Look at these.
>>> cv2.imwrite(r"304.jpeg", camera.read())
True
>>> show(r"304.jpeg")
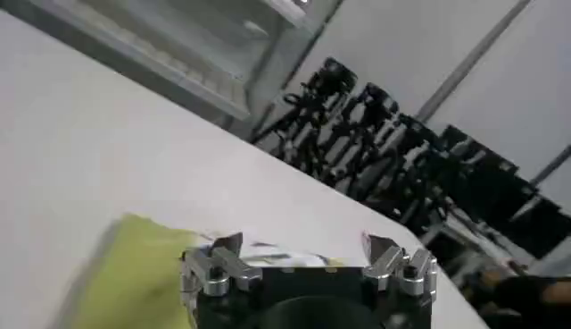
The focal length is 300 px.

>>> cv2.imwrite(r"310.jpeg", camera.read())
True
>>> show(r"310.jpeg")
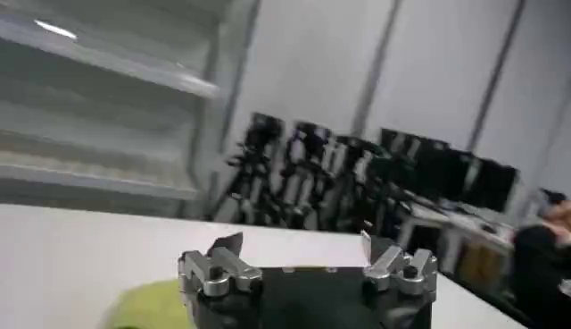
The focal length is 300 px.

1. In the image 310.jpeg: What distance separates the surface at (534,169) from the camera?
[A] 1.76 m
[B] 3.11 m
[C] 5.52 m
[B]
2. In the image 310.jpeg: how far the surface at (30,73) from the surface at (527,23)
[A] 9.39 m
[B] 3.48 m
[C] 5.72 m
[B]
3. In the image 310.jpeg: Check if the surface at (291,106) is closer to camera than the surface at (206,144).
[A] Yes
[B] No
[B]
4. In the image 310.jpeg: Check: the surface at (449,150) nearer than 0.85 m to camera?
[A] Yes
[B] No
[B]
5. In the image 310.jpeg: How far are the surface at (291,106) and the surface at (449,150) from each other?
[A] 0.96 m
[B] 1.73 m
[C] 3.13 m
[A]
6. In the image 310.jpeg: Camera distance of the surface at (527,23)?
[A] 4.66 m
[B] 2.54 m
[B]
